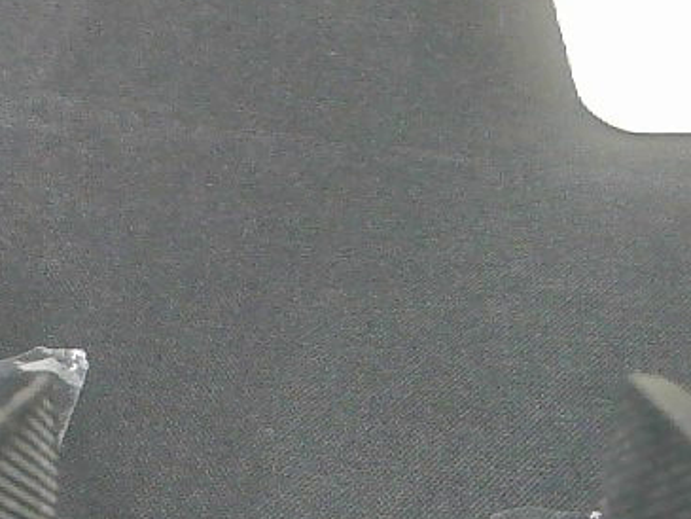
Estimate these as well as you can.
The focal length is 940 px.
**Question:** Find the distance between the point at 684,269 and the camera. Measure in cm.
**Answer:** 43.2

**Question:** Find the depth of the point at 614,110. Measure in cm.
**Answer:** 49.2

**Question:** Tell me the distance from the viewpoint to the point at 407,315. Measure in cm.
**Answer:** 41.3

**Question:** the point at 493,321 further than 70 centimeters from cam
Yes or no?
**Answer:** no

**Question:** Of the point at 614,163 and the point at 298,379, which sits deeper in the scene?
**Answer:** point at 614,163

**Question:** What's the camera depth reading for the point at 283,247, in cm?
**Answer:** 43.2

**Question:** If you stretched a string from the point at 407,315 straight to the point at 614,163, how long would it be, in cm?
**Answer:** 14.0

